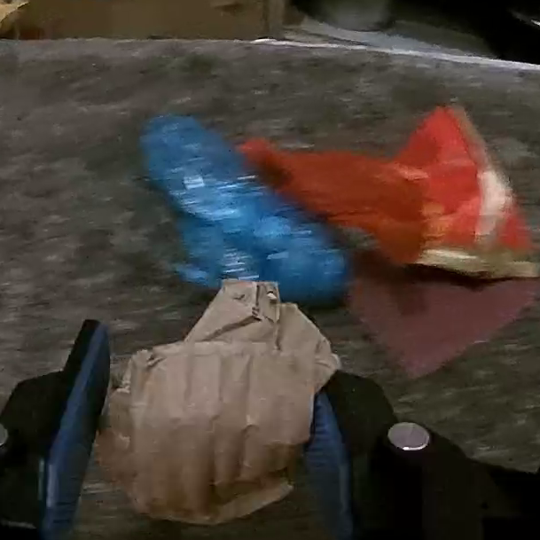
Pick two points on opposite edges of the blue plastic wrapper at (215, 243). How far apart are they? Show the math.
Real size ≈ 5.2 cm
Endpoints: (185, 278), (266, 186)
Apparent size = √((266 - 185)² + (278 - 186)²) = 123 px
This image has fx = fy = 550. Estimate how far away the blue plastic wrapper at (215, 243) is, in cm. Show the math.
Depth = focal length × real size / apparent size = 550 × 5.2 / 123 = 23.3 cm
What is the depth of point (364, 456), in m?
0.07
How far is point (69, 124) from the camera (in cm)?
32.8
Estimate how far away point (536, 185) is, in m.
0.30
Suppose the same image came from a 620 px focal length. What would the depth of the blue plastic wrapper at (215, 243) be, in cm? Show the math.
Depth = focal length × real size / apparent size = 620 × 5.2 / 123 = 26.2 cm
